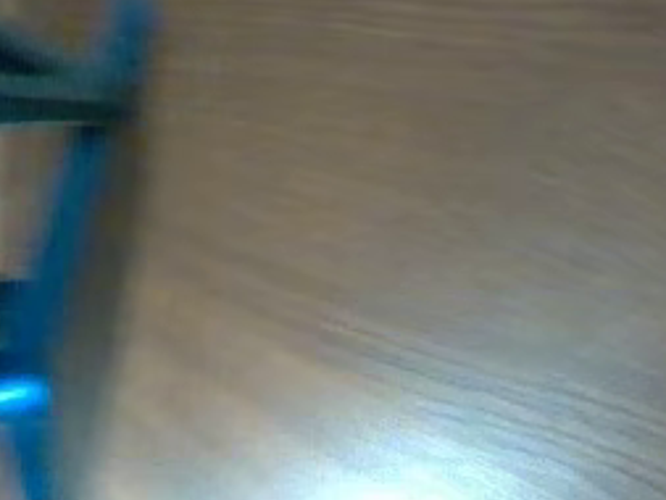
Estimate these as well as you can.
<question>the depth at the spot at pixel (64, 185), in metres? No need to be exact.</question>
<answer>0.19m.</answer>
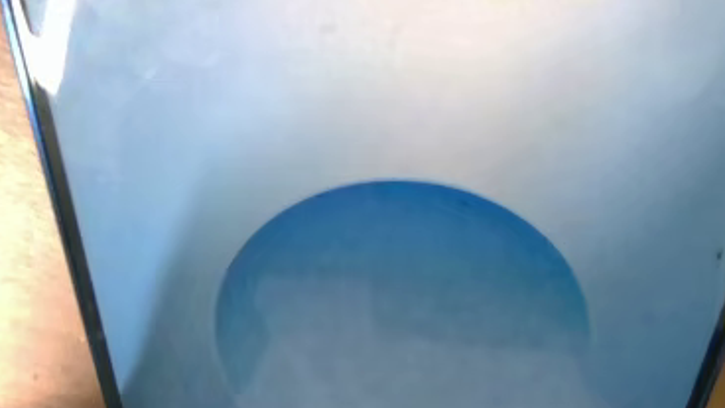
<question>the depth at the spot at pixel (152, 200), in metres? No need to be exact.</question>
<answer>0.07m.</answer>
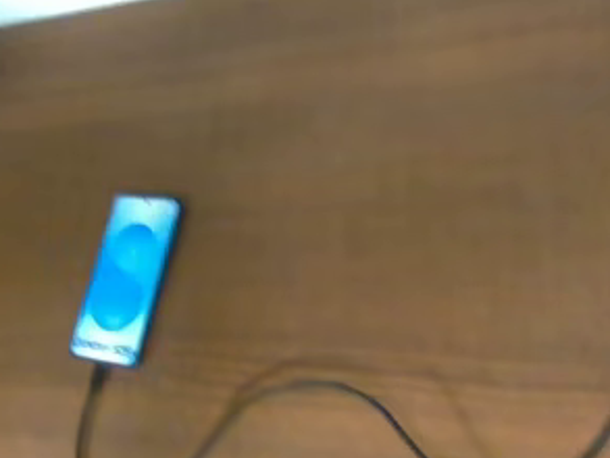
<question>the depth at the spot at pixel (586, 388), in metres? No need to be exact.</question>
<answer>0.46m.</answer>
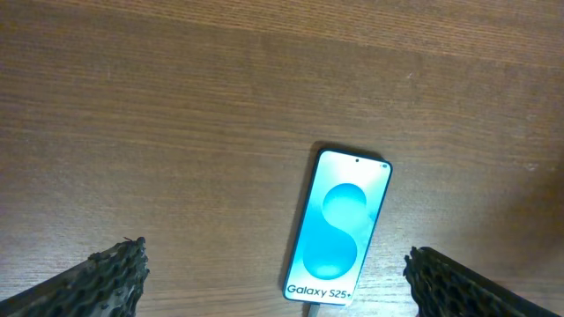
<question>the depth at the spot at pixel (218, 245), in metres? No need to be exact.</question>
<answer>0.27m.</answer>
